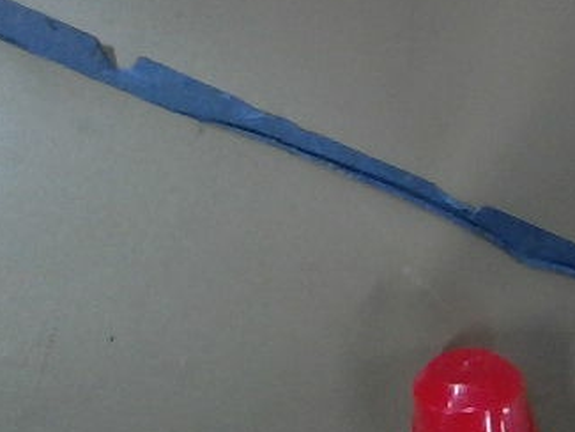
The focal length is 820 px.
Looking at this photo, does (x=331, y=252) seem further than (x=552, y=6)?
Yes

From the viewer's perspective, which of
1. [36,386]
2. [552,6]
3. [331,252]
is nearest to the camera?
[552,6]

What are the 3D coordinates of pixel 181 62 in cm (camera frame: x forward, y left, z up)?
(19.3, 2.5, 3.6)

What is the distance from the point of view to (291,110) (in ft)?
0.633

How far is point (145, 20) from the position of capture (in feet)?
0.626

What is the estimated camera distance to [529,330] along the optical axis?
0.663ft

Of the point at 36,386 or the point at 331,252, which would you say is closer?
the point at 331,252

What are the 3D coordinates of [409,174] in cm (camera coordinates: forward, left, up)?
(19.3, -2.9, 1.0)

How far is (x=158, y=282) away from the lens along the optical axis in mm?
213

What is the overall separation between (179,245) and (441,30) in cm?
8.3

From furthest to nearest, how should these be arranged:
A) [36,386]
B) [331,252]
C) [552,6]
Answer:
[36,386] → [331,252] → [552,6]

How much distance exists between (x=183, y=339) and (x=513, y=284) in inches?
3.38

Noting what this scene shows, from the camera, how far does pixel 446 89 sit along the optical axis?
0.608 ft

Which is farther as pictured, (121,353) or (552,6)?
(121,353)

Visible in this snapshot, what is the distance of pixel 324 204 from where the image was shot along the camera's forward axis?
0.654ft

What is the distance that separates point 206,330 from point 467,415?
0.070m

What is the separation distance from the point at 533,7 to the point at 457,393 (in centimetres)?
8.9

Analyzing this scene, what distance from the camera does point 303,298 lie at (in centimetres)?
20.9

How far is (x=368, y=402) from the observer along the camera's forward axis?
0.216 m

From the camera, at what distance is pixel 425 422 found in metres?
0.193

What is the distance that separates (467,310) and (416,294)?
0.013 metres

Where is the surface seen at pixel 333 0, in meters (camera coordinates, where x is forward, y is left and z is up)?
(0.183, -0.010, 0.049)
